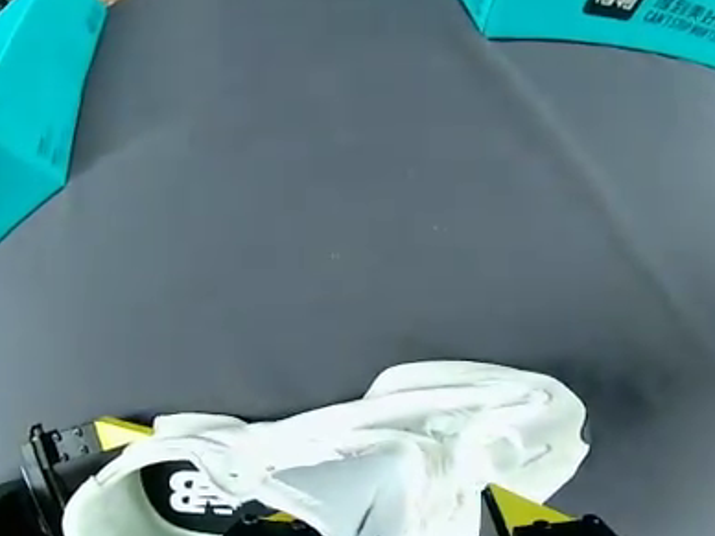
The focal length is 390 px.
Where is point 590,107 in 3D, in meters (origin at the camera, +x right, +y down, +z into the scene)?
(0.183, -0.145, 0.262)

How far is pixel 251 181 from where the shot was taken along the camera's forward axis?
26.8 centimetres

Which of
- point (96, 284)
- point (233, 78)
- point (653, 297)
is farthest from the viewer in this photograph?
point (233, 78)

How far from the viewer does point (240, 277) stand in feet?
0.831

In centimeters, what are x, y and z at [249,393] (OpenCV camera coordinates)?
(-7.2, 7.8, 23.5)

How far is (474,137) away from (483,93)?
0.045 m

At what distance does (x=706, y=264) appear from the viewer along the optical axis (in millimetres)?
224

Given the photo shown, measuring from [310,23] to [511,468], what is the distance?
1.225 ft

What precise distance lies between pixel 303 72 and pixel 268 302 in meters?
0.187

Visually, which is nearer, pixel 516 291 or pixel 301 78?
pixel 516 291

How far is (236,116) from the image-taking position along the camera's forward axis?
0.284 metres

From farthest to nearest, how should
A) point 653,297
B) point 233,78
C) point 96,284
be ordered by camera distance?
point 233,78 > point 96,284 > point 653,297

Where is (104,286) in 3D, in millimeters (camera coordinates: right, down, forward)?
(-206, 3, 266)

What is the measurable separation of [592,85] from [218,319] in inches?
13.82

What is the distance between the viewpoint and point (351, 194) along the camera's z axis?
0.847 ft

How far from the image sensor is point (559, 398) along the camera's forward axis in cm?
16.2

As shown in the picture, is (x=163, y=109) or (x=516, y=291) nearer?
(x=516, y=291)

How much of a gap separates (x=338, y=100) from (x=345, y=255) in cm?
12.4

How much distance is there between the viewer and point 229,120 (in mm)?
284

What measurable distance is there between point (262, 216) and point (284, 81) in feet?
0.390

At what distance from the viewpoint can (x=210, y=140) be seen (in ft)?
0.923

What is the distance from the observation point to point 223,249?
0.259 meters

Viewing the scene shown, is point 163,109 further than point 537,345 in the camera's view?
Yes
